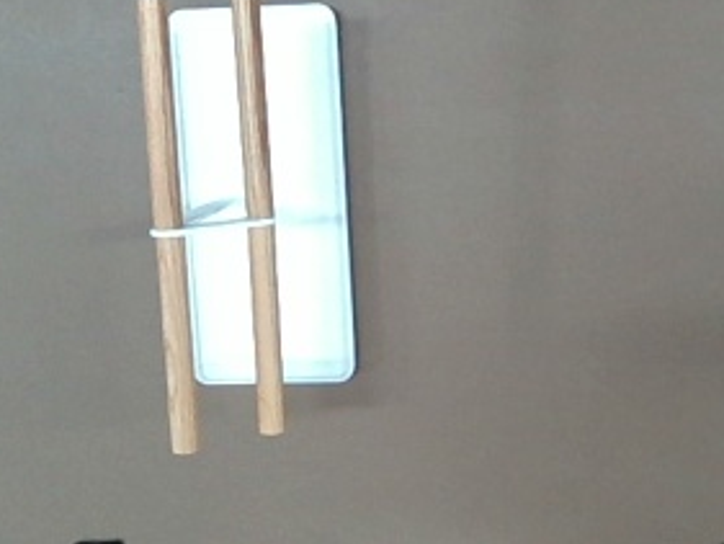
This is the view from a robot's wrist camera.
What's the range from the camera to the spot at pixel x=209, y=168?
Around 649mm
What is the direct line distance between the spot at pixel x=323, y=176 and the spot at pixel x=372, y=246?
Around 54mm
Distance of the spot at pixel x=323, y=176 from the lens?
Around 638mm
Tell me if the spot at pixel x=707, y=326 is nearer to the camera than 1000mm.
Yes
